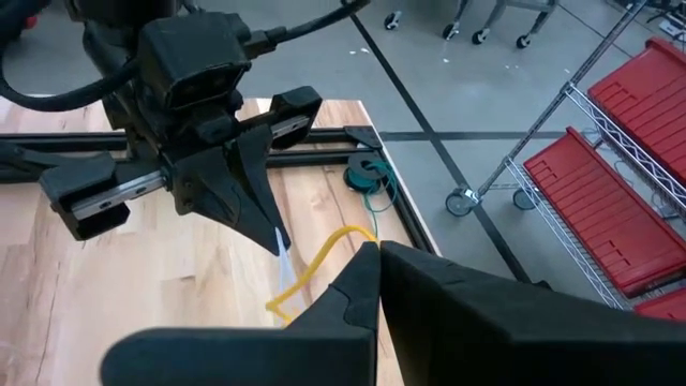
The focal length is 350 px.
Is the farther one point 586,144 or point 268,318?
point 586,144

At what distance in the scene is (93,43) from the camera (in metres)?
0.232

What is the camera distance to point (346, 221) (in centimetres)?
54.7

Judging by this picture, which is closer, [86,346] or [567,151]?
[86,346]

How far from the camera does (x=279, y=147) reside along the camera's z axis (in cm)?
30.7

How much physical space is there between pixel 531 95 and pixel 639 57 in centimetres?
189.1

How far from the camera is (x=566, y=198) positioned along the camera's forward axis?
1204 millimetres

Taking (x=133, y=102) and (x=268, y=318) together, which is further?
(x=268, y=318)

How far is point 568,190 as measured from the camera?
120.5 centimetres

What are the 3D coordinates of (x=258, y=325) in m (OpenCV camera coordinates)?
(-0.102, 0.156, 0.412)

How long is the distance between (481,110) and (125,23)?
251.0cm

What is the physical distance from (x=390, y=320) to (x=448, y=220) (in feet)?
5.368

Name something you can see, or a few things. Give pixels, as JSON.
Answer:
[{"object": "yellow band", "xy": [330, 241]}]

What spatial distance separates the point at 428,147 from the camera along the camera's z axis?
198.3 cm

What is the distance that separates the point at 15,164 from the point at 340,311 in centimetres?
55.0

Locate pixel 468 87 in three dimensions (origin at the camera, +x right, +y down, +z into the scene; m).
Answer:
(0.938, -0.810, 2.615)

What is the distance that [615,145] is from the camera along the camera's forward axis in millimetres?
1006

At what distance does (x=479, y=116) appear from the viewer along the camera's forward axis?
236.4cm
